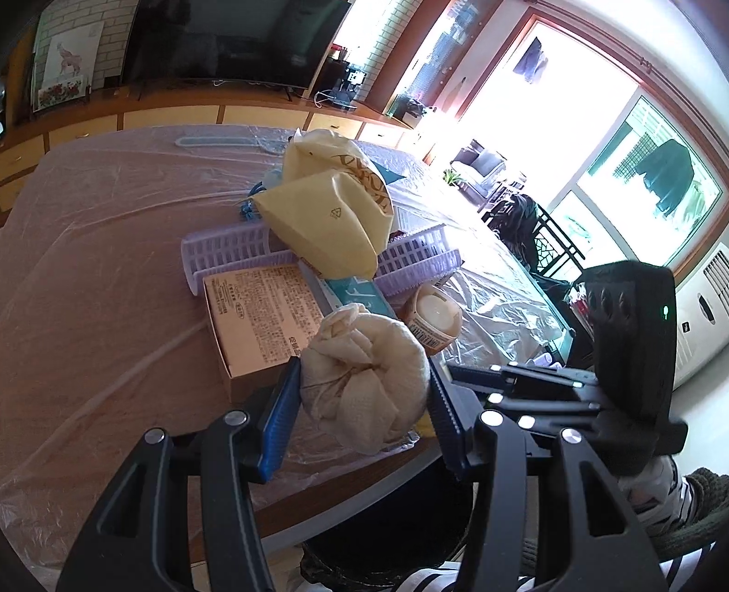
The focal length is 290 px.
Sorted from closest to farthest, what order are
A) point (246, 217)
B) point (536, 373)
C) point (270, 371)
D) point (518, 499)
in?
point (518, 499), point (270, 371), point (536, 373), point (246, 217)

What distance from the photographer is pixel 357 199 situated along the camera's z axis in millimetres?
153

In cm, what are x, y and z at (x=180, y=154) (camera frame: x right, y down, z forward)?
(-19.4, -15.0, 22.7)

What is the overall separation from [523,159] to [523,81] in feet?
2.876

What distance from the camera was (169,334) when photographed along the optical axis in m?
0.132

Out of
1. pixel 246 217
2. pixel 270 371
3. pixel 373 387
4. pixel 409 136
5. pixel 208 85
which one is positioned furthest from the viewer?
pixel 409 136

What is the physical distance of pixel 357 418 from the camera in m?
0.096

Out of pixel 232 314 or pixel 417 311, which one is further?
pixel 417 311

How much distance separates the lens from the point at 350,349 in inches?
4.06

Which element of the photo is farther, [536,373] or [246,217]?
[246,217]

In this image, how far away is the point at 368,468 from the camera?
13.6 cm

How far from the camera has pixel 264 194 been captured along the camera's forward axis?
133mm

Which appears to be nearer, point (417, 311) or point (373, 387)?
point (373, 387)

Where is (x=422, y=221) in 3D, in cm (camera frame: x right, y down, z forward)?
(7.3, -9.3, 34.6)

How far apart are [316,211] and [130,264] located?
0.133 metres

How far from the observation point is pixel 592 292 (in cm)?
12.6

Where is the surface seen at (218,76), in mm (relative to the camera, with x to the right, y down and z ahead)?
(-778, -1178, 1029)

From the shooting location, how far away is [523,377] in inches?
5.82

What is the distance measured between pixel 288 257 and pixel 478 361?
0.180m

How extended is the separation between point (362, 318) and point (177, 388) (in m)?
0.104

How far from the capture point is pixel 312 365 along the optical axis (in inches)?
4.19

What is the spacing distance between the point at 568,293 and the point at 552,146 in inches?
70.02

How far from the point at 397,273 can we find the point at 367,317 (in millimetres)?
96
